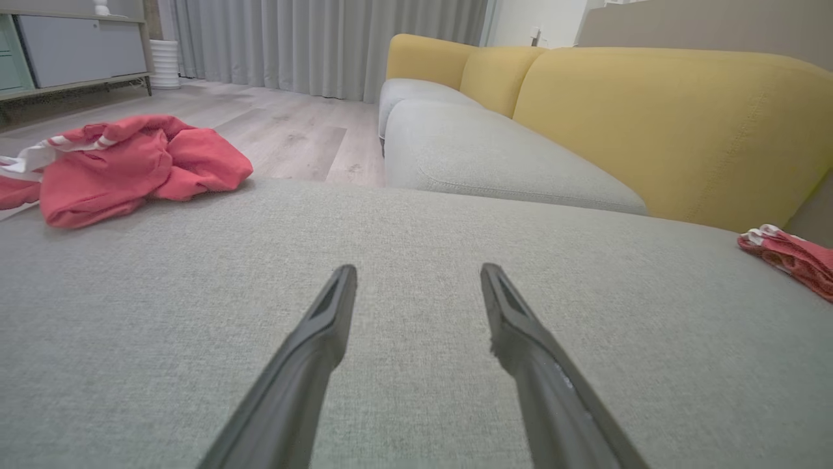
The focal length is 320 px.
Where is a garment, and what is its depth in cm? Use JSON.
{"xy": [128, 160], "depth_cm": 26.8}
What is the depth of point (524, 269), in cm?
27.9
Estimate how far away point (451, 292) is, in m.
0.240
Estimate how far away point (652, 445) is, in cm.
16.7
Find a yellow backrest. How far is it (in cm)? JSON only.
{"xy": [701, 122], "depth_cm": 65.8}
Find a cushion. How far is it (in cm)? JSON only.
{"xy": [461, 150], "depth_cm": 72.7}
